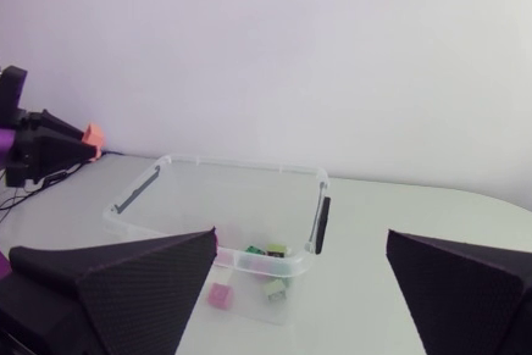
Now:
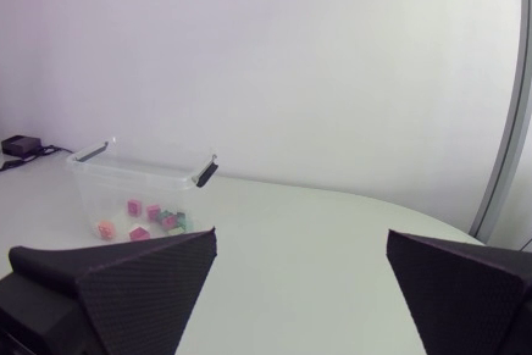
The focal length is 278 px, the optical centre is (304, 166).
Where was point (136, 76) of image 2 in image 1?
[186, 60]
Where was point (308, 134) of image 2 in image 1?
[419, 123]
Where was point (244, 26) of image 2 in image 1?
out of view
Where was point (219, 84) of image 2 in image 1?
[300, 63]
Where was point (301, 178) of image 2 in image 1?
[409, 175]
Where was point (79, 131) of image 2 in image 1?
[127, 130]
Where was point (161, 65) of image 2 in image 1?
[218, 43]
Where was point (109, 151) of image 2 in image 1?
[163, 178]
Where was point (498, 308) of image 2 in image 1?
on the gripper
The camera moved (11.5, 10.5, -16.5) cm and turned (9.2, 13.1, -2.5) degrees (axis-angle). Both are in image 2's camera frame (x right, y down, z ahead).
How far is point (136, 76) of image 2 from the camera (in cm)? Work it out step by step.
In image 1: (186, 60)
Lens distortion: too large to triangulate
Estimated depth ≈ 75.3 cm
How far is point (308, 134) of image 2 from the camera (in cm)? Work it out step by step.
In image 1: (419, 123)
Lens distortion: too large to triangulate
Estimated depth ≈ 83.0 cm
